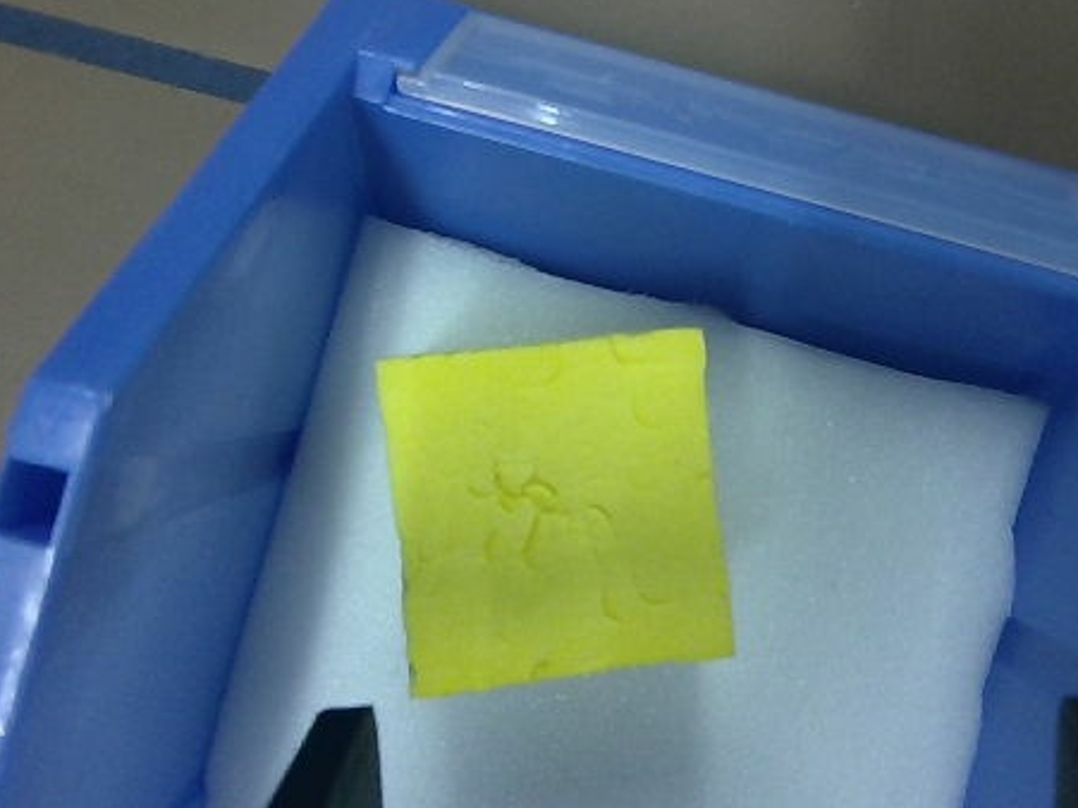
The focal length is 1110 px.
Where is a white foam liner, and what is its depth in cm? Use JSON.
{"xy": [859, 543], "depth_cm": 25.9}
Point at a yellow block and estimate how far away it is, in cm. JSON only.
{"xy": [555, 510], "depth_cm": 20.2}
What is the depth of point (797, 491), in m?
0.259
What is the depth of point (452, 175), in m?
0.237
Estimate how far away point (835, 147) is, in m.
0.233
